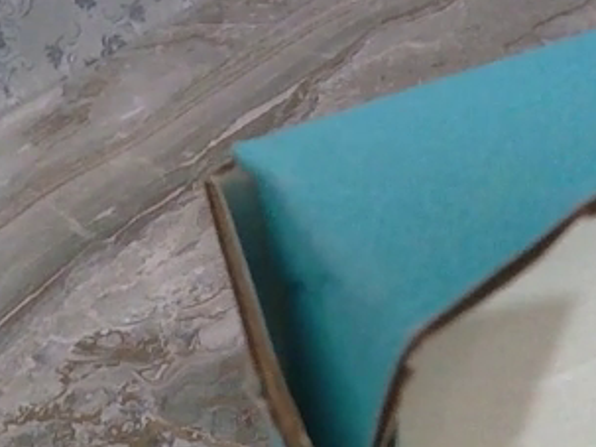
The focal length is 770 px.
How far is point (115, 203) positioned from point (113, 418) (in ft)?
0.344

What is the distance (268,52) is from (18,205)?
0.437 feet

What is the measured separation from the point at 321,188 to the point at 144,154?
0.285 m

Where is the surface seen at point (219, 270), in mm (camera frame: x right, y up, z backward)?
(-26, -16, -259)

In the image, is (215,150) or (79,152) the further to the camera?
(79,152)

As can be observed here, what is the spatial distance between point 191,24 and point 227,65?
0.179 ft

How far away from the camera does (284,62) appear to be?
36.1cm

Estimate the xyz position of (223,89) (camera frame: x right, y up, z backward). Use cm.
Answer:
(-3.3, 5.8, -35.3)

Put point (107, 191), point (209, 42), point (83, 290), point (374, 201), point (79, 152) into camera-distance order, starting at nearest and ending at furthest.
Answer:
point (374, 201) → point (83, 290) → point (107, 191) → point (79, 152) → point (209, 42)

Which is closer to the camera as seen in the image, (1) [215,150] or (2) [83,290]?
(2) [83,290]

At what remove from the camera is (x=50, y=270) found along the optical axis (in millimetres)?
278

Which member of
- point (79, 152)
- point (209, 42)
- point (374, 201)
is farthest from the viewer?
point (209, 42)

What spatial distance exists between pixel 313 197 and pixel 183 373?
0.188 meters

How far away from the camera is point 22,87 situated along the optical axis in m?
0.420

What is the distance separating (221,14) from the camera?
41.3 centimetres

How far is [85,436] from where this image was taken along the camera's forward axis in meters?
0.217

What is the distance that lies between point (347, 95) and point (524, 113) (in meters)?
0.280

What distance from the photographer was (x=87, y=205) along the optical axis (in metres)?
0.306

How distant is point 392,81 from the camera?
0.329 m

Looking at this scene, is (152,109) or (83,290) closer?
(83,290)

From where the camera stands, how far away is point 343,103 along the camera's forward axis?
325 mm

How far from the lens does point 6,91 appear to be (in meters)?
0.415

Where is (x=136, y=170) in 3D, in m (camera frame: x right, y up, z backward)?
(-0.064, 0.020, -0.317)
